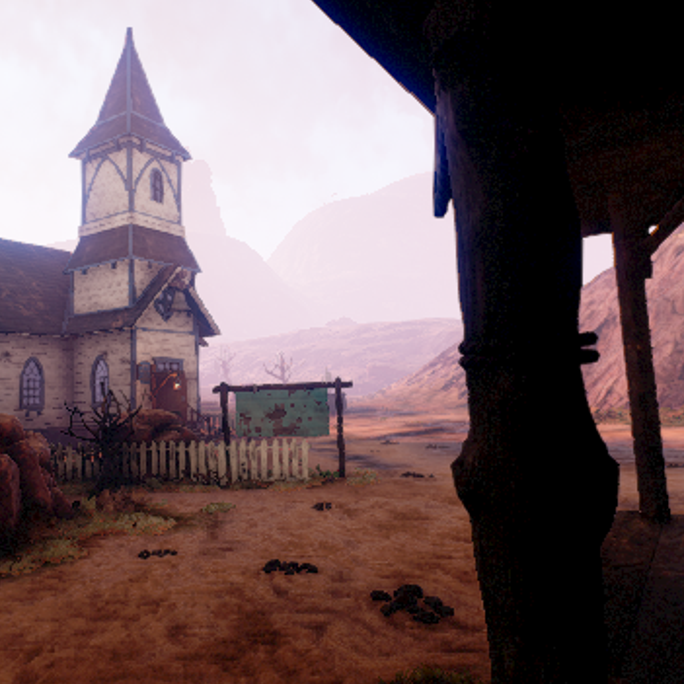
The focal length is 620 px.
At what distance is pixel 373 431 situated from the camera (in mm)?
31202

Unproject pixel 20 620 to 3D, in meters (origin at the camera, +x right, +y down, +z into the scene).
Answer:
(-3.10, 2.68, 5.68)

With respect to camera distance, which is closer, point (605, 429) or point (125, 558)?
point (125, 558)

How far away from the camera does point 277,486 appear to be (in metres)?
13.4

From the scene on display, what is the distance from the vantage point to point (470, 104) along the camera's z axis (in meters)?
1.62

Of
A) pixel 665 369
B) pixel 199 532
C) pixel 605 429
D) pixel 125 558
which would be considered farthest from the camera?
pixel 665 369

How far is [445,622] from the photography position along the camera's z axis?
581 centimetres

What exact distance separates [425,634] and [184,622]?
85.3 inches

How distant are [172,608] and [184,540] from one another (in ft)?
9.52

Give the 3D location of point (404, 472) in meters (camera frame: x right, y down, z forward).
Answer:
(1.40, 3.19, 15.70)

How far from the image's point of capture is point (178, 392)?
2525 cm

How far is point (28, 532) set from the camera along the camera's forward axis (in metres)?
8.51

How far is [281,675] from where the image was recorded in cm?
470

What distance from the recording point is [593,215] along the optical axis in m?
5.66

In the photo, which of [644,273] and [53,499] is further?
[53,499]

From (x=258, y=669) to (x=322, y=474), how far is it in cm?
941

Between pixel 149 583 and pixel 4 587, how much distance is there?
1.66 meters

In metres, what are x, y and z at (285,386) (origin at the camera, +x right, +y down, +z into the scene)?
(-1.49, 1.11, 15.42)

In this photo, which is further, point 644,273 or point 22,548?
point 22,548

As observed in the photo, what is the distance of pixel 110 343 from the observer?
2548 centimetres

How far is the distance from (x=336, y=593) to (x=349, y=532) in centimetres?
272

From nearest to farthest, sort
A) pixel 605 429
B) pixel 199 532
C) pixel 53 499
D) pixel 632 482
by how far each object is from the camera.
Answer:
pixel 199 532 < pixel 53 499 < pixel 632 482 < pixel 605 429

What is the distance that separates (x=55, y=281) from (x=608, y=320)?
138 ft
